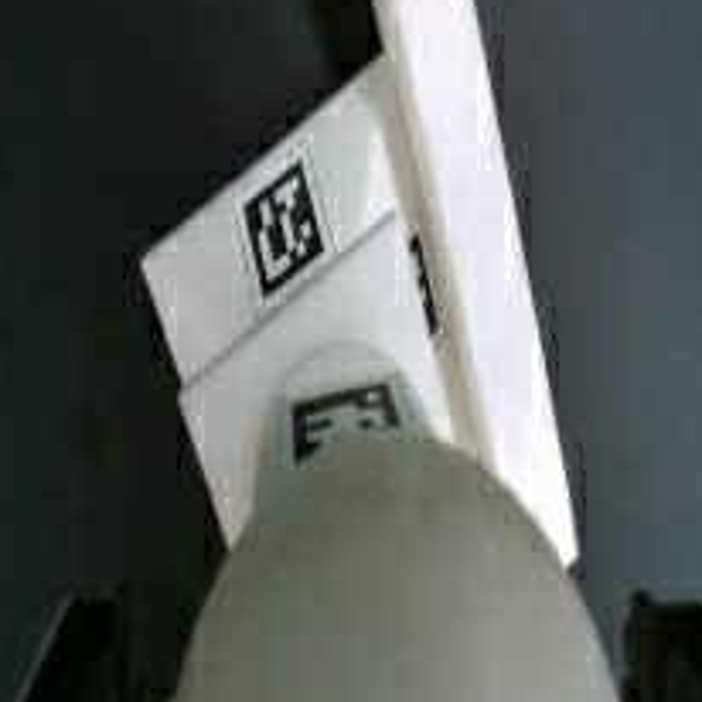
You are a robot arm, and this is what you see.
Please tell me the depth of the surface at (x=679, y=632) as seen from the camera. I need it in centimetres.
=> 7.4 centimeters.
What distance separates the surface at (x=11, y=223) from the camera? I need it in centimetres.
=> The camera is 17.1 centimeters from the surface at (x=11, y=223).
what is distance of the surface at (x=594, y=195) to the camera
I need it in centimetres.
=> About 19.4 centimeters from the camera.
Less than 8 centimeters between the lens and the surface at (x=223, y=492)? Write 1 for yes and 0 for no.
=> 0
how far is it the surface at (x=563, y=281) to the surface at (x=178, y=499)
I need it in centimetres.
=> Estimated: 14.6 centimeters.
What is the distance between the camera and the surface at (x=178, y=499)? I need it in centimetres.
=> Close to 19.2 centimeters.
